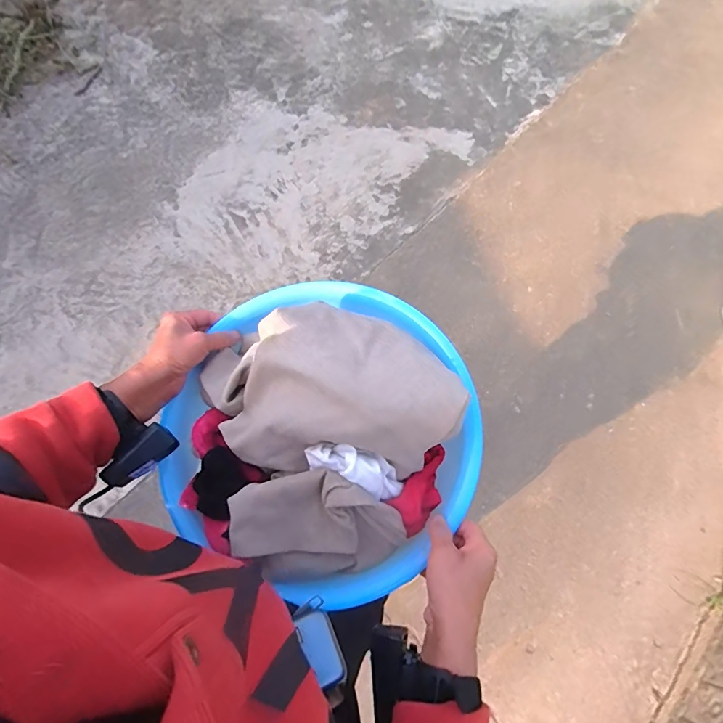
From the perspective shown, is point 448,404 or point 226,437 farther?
point 226,437

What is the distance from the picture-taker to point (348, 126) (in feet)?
6.99

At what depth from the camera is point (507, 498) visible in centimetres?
135.0

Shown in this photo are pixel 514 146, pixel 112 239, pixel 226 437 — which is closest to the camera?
pixel 226 437

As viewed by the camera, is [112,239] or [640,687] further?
[112,239]

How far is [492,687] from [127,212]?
7.363 ft

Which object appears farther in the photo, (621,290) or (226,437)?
(621,290)

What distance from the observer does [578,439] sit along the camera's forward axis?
144.1cm

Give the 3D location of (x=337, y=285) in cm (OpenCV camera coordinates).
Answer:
(-2.9, -9.1, 52.6)

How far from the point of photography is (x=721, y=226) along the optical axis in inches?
72.34

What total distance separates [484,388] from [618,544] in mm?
603

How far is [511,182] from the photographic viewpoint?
1.98 meters

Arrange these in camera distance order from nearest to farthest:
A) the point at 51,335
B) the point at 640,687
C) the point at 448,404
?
the point at 448,404 < the point at 640,687 < the point at 51,335

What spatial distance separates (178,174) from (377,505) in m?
2.12

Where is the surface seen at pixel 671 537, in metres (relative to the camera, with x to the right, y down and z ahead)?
(0.934, 0.531, 1.325)

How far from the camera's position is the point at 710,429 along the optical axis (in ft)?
4.85

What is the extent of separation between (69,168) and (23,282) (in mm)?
680

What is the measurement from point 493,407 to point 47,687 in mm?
1462

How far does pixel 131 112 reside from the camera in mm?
2255

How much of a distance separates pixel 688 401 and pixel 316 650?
1658mm

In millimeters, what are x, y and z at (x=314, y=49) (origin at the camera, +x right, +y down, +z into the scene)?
(-259, -1726, 2431)

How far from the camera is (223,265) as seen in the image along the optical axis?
180.3 cm

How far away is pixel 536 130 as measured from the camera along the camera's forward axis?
7.049ft
